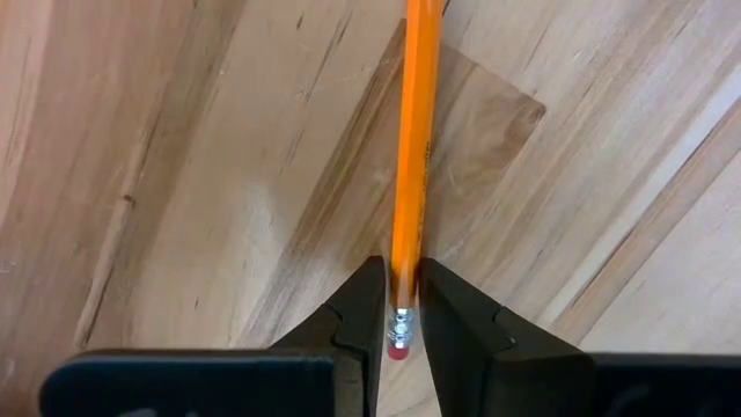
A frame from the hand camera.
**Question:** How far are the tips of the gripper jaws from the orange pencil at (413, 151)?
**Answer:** 38 mm from the fingertips.

